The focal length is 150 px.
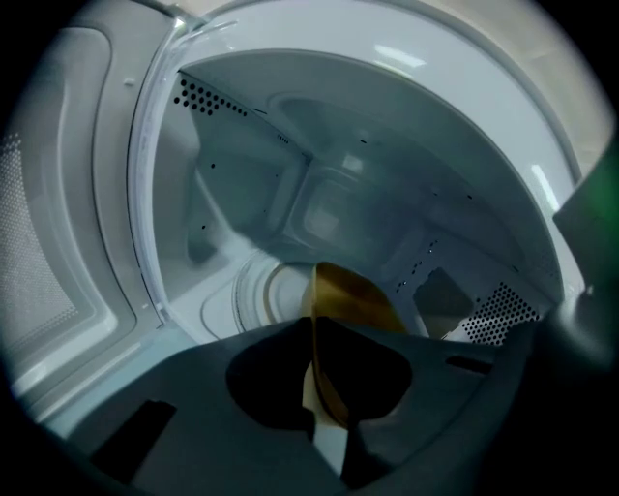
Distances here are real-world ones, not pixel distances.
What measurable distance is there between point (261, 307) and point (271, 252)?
110 millimetres

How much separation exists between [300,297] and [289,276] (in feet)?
0.135

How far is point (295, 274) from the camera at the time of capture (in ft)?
0.751

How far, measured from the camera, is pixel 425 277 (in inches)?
8.36

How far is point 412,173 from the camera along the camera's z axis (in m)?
0.151

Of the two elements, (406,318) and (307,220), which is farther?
(307,220)

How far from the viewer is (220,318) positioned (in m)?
0.119

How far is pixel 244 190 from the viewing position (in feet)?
0.550

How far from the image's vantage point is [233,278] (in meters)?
0.163

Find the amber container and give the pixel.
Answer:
[353,295]

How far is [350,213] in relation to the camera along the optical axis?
0.283 meters

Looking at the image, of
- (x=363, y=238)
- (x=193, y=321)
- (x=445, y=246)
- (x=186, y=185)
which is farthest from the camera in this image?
(x=363, y=238)

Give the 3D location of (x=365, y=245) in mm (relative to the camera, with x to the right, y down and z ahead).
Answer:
(114, -3, 297)

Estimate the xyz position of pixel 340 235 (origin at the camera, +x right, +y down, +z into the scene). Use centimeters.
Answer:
(6.3, -2.4, 30.6)

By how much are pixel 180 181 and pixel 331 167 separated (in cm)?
24.2

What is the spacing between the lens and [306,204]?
0.299m

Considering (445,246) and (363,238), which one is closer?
(445,246)

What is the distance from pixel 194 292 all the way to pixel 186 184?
10.6 cm
